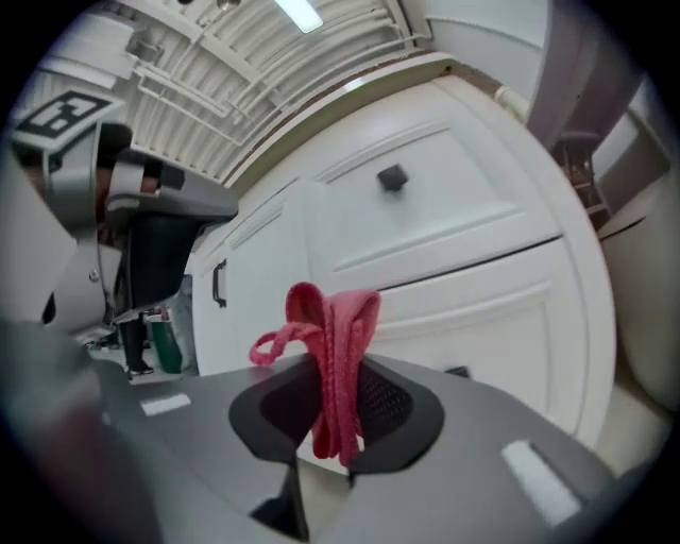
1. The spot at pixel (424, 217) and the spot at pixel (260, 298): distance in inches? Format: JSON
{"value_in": 10.9}
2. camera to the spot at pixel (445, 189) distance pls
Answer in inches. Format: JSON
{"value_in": 5.6}
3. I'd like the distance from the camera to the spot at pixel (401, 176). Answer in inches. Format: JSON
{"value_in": 6.0}
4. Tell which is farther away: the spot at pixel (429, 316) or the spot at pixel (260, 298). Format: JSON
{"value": "spot at pixel (260, 298)"}
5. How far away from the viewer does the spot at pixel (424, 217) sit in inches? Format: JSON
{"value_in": 6.0}
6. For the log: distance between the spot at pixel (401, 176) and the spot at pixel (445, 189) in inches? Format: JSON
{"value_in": 2.0}
